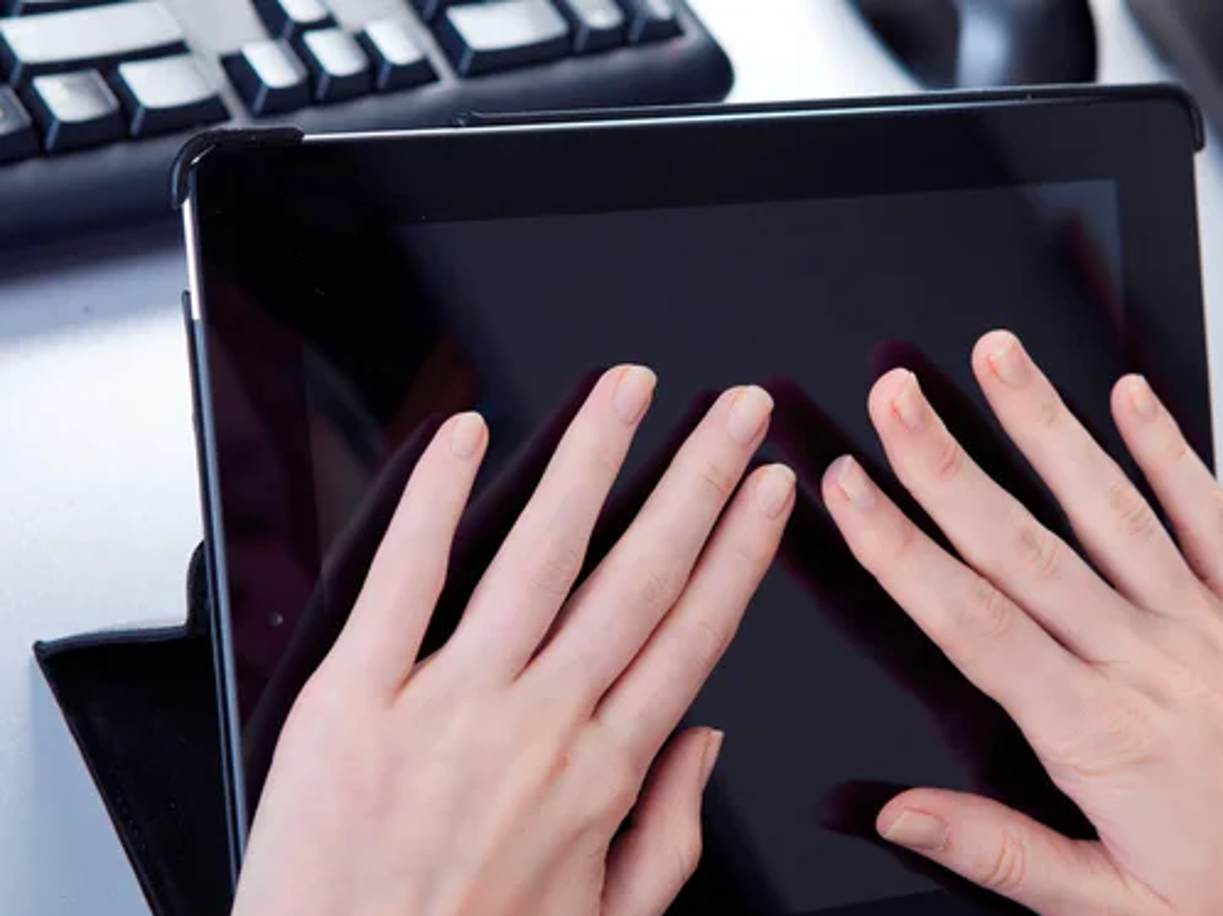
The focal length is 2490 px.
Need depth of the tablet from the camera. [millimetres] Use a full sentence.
From the look of it, the tablet is 555 millimeters from the camera.
